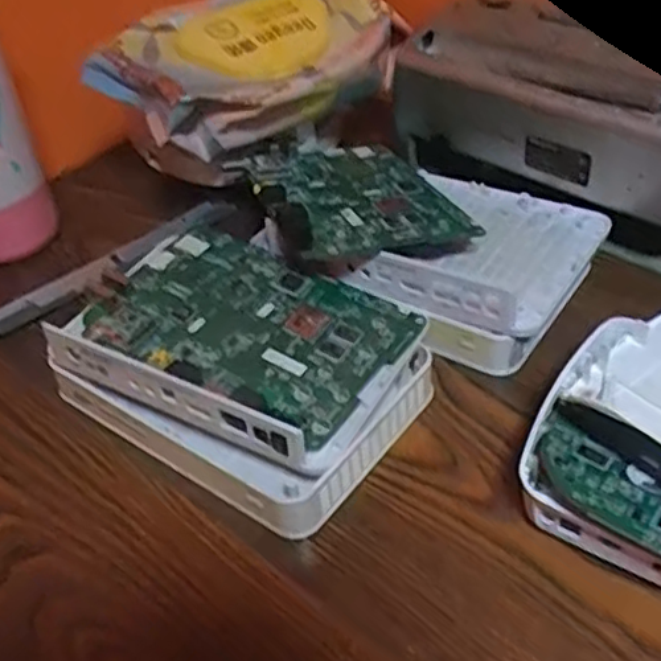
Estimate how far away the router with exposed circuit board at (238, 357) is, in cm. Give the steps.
Opposite edges: (108, 273), (391, 448)
Real span ≈ 17.4 cm
Span in the image = √((391 − 108)² + (448 − 273)²) = 333 px
Focal length ≈ 820 px
Depth = focal length × real span / span in the image = 820 × 17.4 / 333 = 42.8 cm
